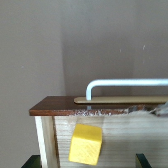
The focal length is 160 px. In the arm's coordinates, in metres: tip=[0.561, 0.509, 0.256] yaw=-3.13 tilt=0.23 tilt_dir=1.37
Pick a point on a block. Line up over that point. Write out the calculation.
Block: pixel (85, 144)
Where the gripper would land: (98, 89)
Offset right in the image ≈ -0.015 m
Offset up in the image ≈ -0.046 m
Image right, in the arm's axes = (cos(yaw), sin(yaw)) = (cos(-3.13), sin(-3.13)) = (-1.000, -0.012)
Image up, in the arm's axes = (-sin(yaw), cos(yaw)) = (0.012, -1.000)
Move = offset right × image right + offset up × image up = -0.015 × (-1.000, -0.012) + (-0.046) × (0.012, -1.000) = (0.014, 0.046) m
New position = tip + move = (0.561, 0.509) + (0.014, 0.046) = (0.575, 0.555) m
Length of the move = √(0.014² + 0.046²) = 0.048 m
Already lined up (within 0.02 m)? 0.048 ≥ 0.02, so no
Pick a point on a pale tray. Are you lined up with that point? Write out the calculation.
Pale tray: pixel (152, 135)
Where the gripper would land: (98, 89)
Offset right in the image ≈ 0.106 m
Offset up in the image ≈ -0.058 m
Image right, in the arm's axes = (cos(yaw), sin(yaw)) = (cos(-3.13), sin(-3.13)) = (-1.000, -0.012)
Image up, in the arm's axes = (-sin(yaw), cos(yaw)) = (0.012, -1.000)
Move = offset right × image right + offset up × image up = 0.106 × (-1.000, -0.012) + (-0.058) × (0.012, -1.000) = (-0.107, 0.057) m
New position = tip + move = (0.561, 0.509) + (-0.107, 0.057) = (0.454, 0.566) m
Length of the move = √((-0.107)² + 0.057²) = 0.121 m
Lined up (within 0.02 m)? 0.121 ≥ 0.02, so no
